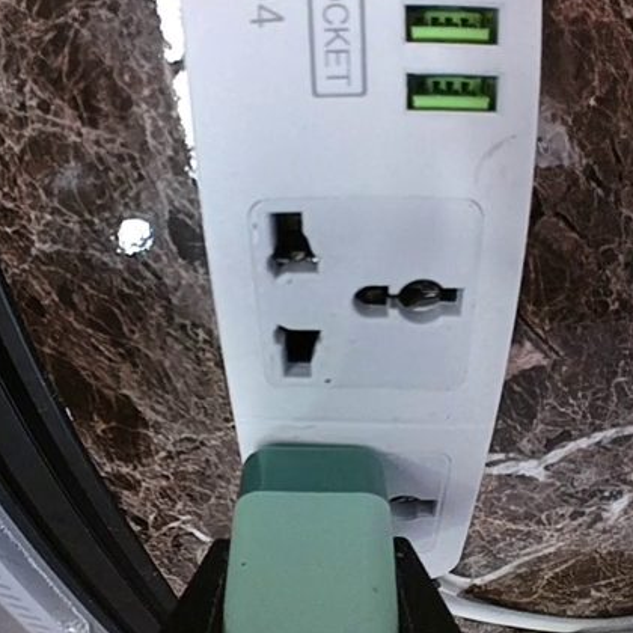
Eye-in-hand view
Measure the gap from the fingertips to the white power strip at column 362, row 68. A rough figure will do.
Right now, the white power strip at column 362, row 68 is 9 cm from the gripper tips.
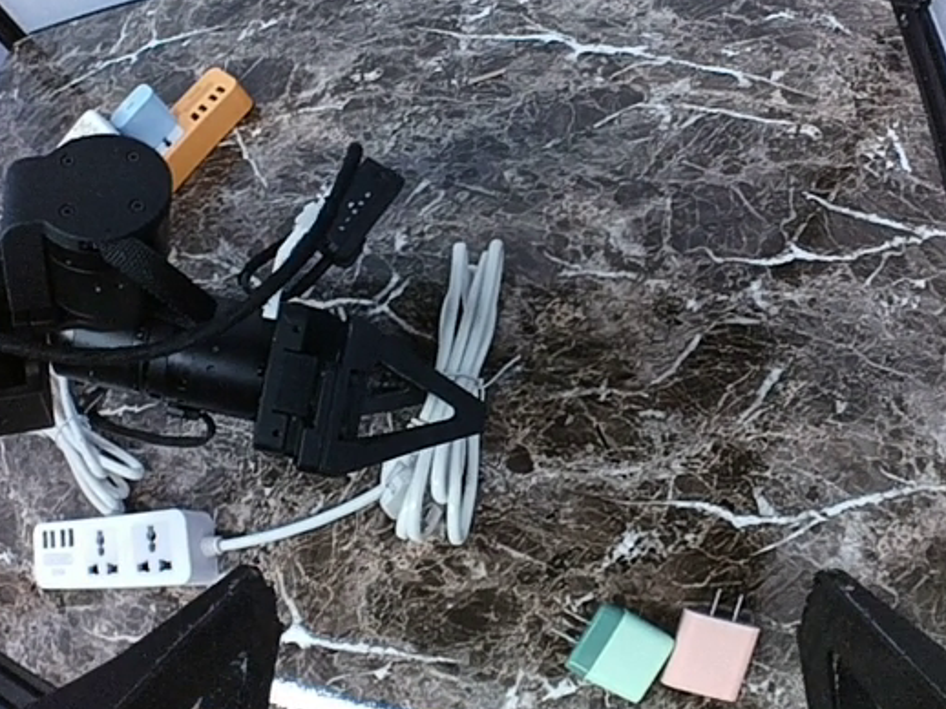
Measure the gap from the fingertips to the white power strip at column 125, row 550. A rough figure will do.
Right now, the white power strip at column 125, row 550 is 37 cm from the gripper tips.
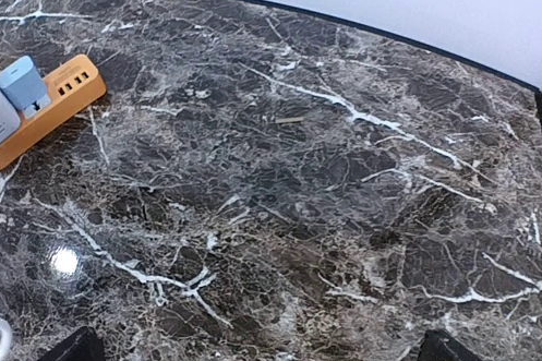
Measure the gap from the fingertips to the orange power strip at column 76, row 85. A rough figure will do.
Right now, the orange power strip at column 76, row 85 is 36 cm from the gripper tips.
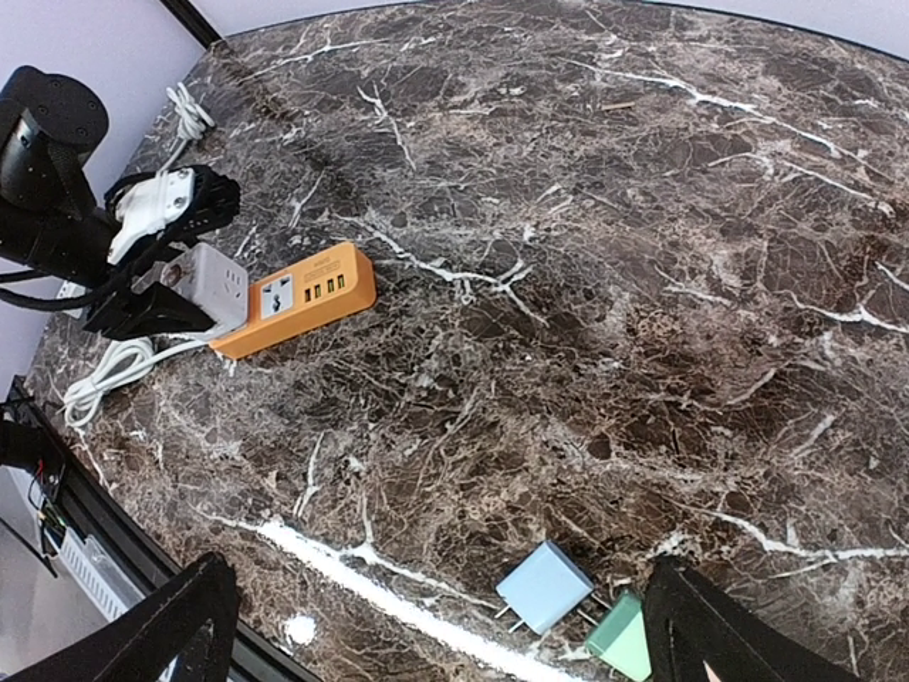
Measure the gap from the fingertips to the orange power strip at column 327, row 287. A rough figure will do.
Right now, the orange power strip at column 327, row 287 is 31 cm from the gripper tips.
